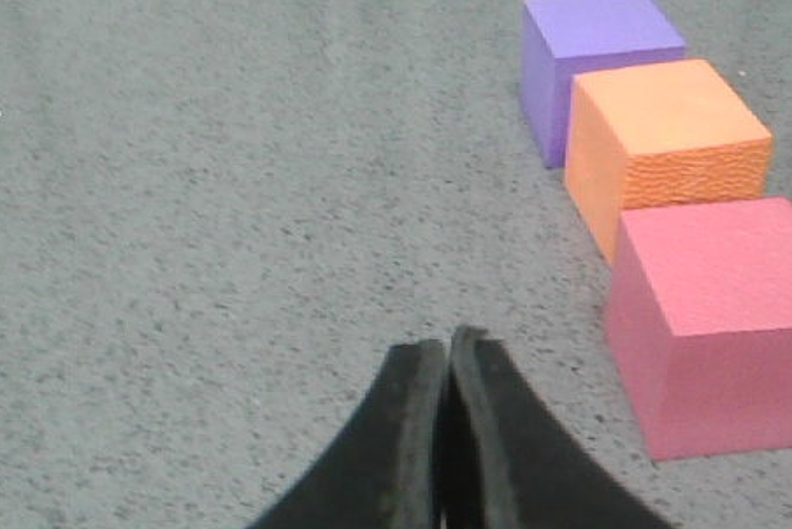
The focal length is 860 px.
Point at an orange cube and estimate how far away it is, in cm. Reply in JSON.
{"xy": [662, 132], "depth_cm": 33.1}
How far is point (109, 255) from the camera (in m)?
0.37
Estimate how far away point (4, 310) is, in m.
0.35
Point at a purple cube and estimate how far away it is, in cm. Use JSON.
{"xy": [576, 34], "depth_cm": 39.9}
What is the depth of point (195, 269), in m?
0.36
